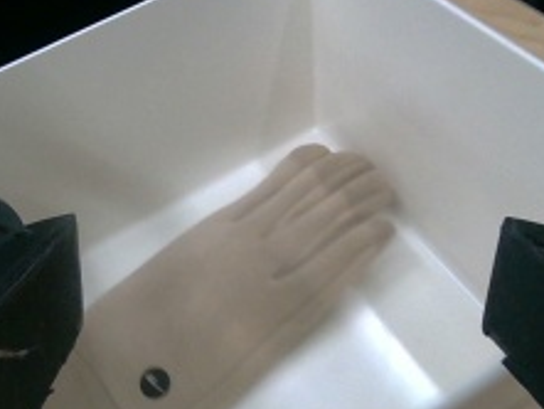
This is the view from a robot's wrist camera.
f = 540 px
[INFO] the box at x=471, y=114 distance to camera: 230 millimeters
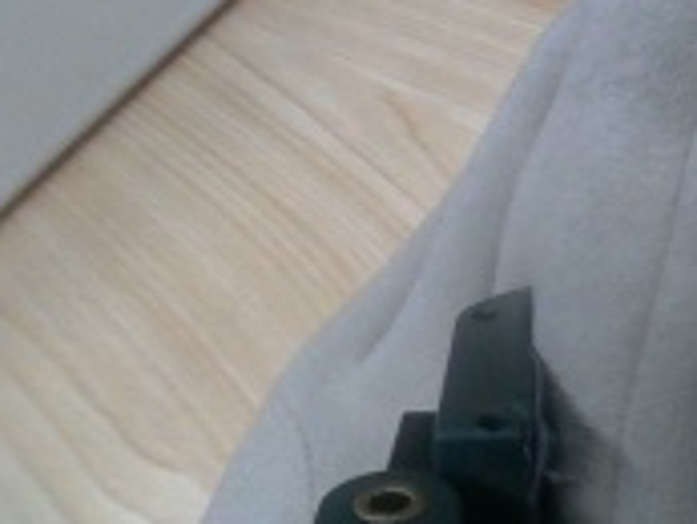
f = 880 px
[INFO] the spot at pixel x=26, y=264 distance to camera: 242 millimeters
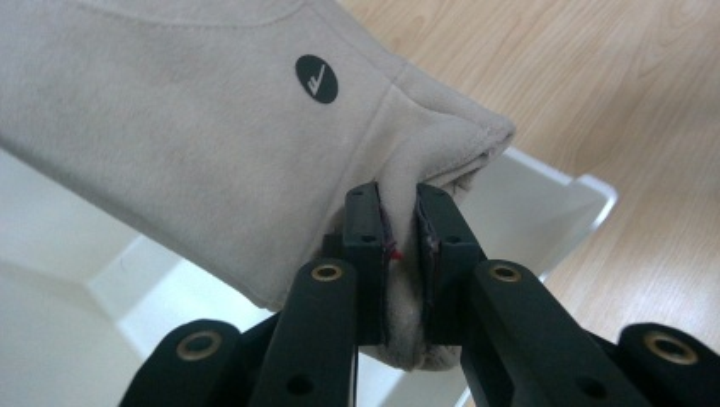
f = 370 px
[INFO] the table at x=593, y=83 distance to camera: 338 millimeters
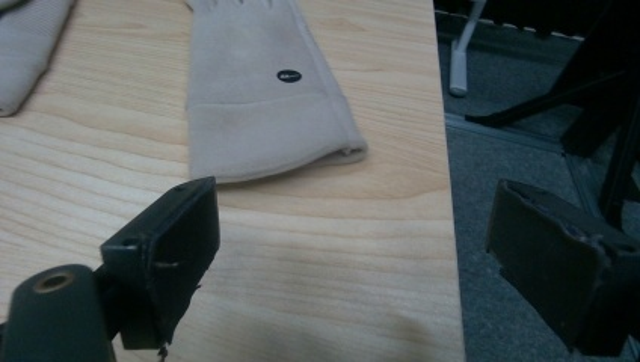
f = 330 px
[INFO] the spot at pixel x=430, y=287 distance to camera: 125 millimeters
